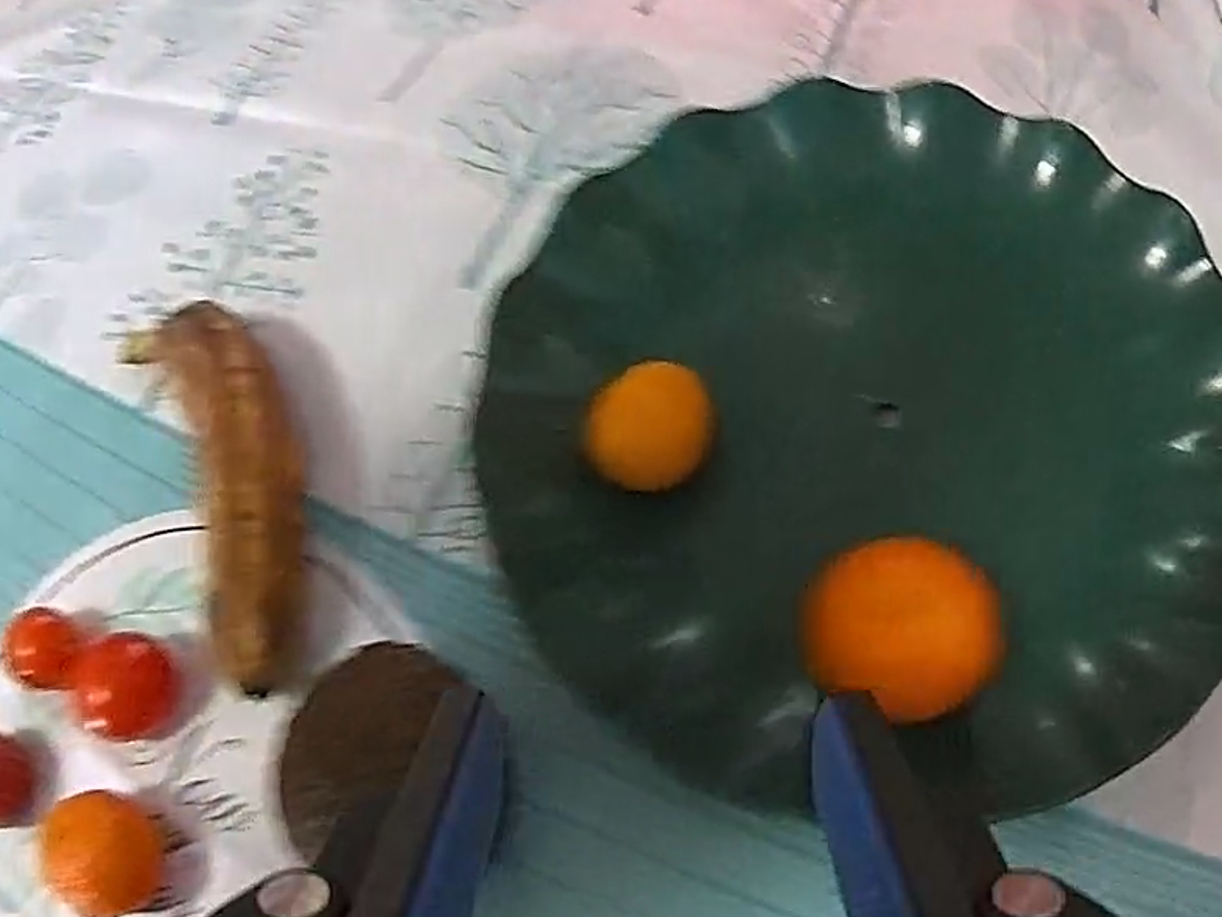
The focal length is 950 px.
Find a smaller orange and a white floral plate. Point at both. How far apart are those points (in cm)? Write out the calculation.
Smaller orange: at (648, 425), depth ~ 25.7 cm
White floral plate: at (125, 556), depth ~ 29.3 cm
Gap across the image ~ 18.7 cm
Depth gap = 29.3 - 25.7 = 3.6 cm
Distance = sqrt(gap across the image**2 + depth gap**2) = sqrt(18.7**2 + 3.6**2) = 19.0 cm
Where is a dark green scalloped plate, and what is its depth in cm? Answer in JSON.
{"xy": [1043, 268], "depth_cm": 28.8}
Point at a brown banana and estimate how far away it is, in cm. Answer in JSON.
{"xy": [238, 467], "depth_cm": 26.3}
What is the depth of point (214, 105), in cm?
38.8
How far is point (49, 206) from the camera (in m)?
0.378
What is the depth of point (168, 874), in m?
0.244
